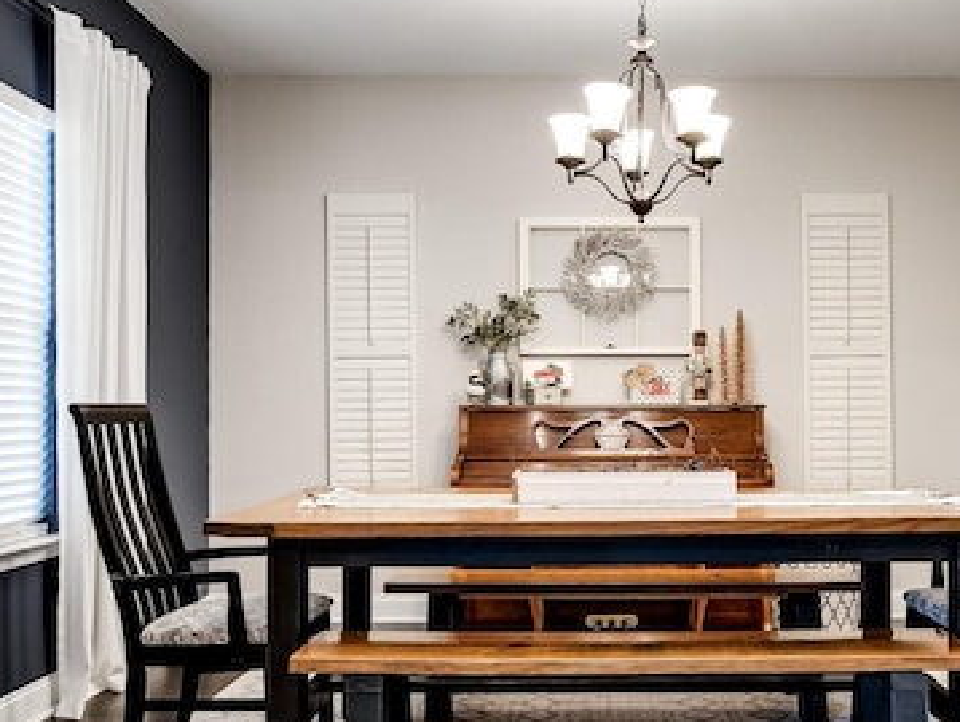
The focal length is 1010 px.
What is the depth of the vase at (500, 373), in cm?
495.3
